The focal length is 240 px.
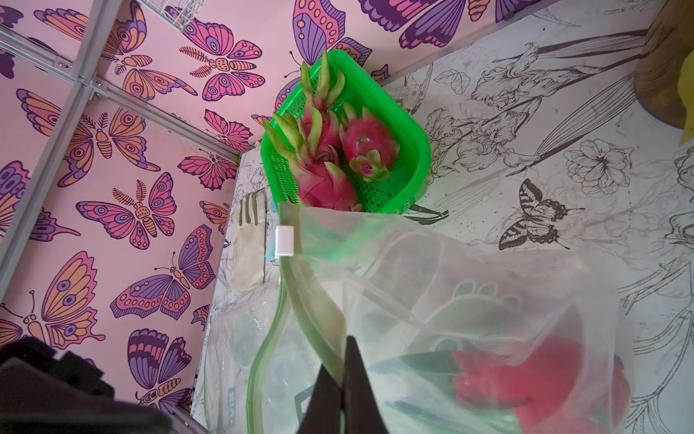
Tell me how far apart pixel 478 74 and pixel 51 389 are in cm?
52.7

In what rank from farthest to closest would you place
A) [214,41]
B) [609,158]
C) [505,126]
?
1. [214,41]
2. [505,126]
3. [609,158]

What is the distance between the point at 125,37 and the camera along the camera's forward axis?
1.638 feet

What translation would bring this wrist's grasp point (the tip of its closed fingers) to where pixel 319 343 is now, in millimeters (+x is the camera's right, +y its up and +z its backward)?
(-8, 7, 9)

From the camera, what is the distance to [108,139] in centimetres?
62.4

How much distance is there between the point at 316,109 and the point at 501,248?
0.359 meters

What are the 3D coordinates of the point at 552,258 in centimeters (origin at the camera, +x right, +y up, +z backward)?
(24.3, -4.8, -27.9)

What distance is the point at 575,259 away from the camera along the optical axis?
0.268 m

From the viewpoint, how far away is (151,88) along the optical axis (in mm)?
626

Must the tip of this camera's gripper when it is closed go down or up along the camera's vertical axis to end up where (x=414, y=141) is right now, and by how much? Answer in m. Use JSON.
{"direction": "up", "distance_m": 0.141}

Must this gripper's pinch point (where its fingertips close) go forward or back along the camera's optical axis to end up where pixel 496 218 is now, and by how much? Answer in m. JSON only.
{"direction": "forward", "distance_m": 0.230}

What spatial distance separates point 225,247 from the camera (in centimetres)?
73.7

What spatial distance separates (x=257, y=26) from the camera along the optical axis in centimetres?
46.2

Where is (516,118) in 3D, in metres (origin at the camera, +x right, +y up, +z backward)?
(0.246, 0.124, -0.341)

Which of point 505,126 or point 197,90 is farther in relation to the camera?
point 197,90

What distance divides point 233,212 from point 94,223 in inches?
12.35

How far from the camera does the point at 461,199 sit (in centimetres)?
35.7

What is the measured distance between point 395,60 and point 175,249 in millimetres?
752

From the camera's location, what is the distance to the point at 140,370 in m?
0.628

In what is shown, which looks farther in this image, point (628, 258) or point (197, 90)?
point (197, 90)

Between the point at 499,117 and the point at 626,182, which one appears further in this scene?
the point at 499,117

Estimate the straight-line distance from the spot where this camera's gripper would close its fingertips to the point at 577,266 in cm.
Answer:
30.9

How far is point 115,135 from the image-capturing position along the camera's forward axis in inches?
25.06

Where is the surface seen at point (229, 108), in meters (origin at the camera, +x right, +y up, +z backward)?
(-0.310, 0.272, -0.680)

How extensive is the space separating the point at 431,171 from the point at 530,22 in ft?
0.811

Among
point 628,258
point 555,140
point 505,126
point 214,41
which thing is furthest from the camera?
point 214,41

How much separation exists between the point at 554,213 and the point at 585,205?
0.091 feet
